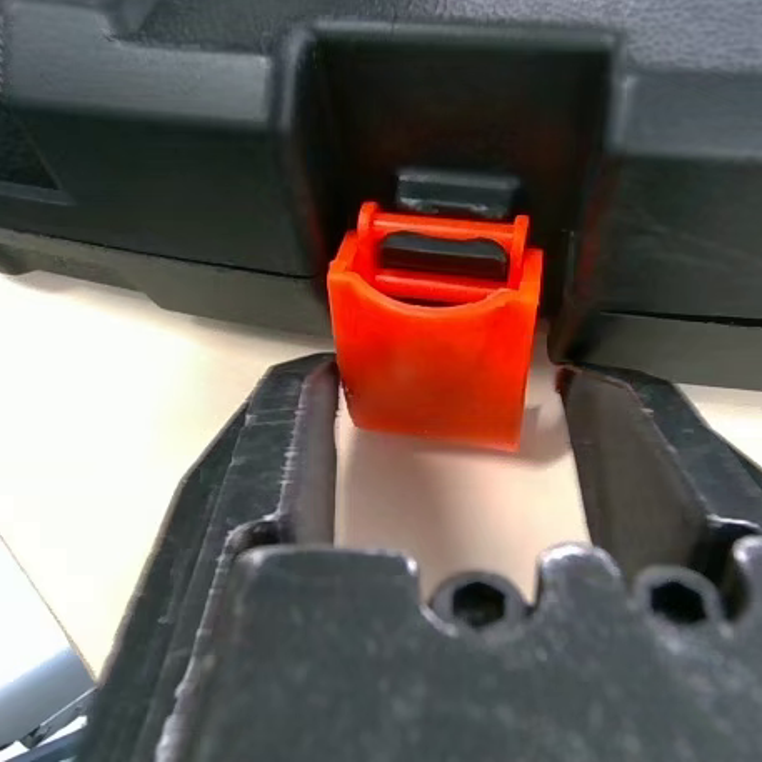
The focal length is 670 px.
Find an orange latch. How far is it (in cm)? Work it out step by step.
Location: (434, 295)
Opposite edges: (330, 308), (533, 336)
Size in the image = √((533 − 330)² + (336 − 308)²) = 205 px
Actual size ≈ 2.6 cm
Distance from the camera = focal length × actual size / size in the image = 670 × 2.6 / 205 = 8.5 cm
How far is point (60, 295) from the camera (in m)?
0.135
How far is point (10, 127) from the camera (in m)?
0.080
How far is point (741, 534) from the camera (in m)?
0.063
